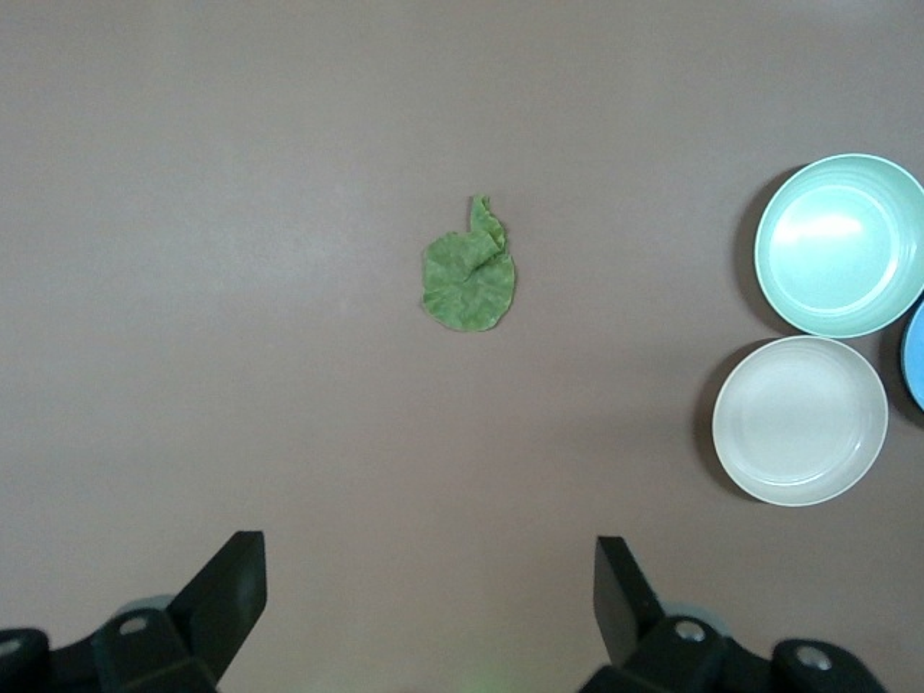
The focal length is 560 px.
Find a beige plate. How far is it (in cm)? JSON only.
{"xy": [797, 419], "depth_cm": 64.2}
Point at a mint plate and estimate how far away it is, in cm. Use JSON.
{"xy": [840, 246], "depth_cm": 61.8}
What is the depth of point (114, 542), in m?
0.676
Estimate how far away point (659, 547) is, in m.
0.671
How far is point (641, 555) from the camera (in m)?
0.672
